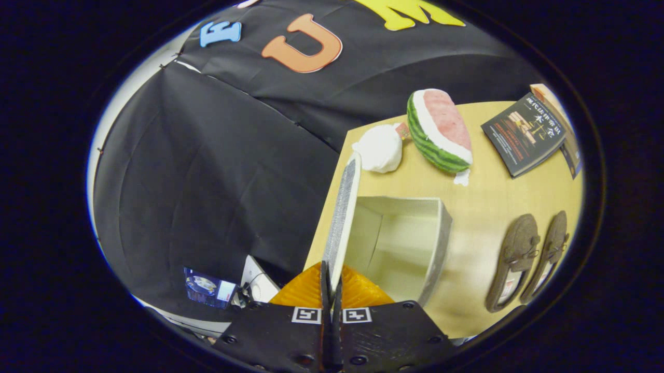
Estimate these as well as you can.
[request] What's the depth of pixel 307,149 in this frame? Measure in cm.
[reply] roughly 100.1cm
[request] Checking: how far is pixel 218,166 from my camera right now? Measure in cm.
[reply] roughly 75.5cm
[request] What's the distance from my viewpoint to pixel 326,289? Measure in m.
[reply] roughly 0.095m
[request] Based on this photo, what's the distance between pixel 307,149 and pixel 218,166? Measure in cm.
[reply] roughly 55.7cm
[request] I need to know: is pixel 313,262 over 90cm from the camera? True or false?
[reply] false
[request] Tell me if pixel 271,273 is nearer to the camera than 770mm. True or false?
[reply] false
